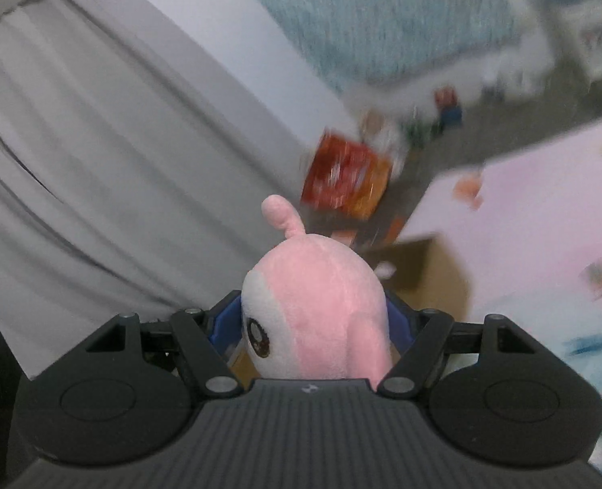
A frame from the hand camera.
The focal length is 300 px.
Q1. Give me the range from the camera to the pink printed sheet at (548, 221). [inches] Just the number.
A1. 12.9

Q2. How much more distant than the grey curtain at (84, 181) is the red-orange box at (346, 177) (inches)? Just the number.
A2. 16.1

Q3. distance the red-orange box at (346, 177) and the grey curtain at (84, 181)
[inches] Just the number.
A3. 49.0

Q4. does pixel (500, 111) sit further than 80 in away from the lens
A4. nope

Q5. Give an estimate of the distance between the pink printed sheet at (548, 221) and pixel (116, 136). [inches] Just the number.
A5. 59.8

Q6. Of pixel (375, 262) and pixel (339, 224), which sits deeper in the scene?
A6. pixel (339, 224)

